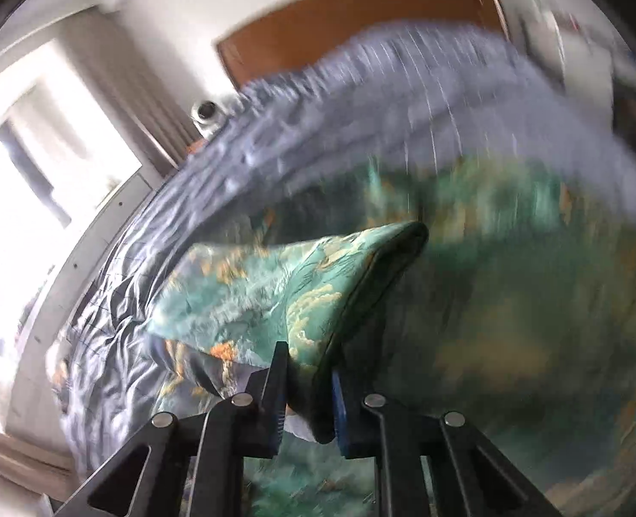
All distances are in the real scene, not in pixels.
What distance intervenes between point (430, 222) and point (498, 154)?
0.209 metres

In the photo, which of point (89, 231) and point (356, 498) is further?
point (89, 231)

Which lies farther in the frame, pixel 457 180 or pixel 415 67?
pixel 415 67

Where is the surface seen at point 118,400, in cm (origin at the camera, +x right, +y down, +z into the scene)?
(-30.8, 21.3, 27.6)

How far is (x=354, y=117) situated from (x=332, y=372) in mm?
670

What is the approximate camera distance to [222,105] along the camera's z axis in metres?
1.857

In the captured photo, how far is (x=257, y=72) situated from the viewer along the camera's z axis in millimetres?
1436

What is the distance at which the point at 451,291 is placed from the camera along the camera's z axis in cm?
18.7

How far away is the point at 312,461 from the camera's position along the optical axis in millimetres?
145

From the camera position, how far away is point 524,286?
0.160 meters

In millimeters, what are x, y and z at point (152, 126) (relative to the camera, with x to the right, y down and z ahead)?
(-1356, -1147, 1695)

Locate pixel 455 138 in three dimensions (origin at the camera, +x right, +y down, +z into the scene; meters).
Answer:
(0.242, -0.215, 0.388)

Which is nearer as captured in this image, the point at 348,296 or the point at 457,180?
the point at 348,296

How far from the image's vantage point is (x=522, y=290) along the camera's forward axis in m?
0.158

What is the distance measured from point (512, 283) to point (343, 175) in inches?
10.59

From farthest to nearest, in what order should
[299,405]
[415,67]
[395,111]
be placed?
[415,67] > [395,111] > [299,405]

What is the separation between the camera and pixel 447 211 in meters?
0.269

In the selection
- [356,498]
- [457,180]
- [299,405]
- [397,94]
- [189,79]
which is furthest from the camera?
[189,79]

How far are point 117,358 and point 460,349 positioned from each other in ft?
1.632

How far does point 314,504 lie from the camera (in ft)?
0.396

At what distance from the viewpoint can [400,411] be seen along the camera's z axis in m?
0.068

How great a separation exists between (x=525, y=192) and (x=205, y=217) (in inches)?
19.59

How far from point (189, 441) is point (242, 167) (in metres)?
0.675
